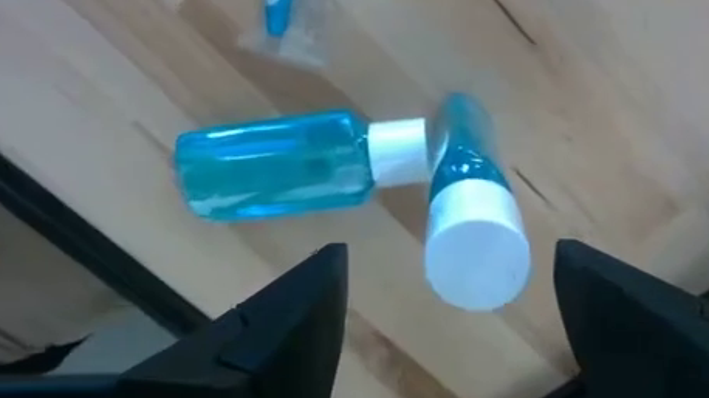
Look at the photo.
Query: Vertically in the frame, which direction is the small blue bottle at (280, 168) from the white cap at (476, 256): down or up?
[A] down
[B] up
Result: B
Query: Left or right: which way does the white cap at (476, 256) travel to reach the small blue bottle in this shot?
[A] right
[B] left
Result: B
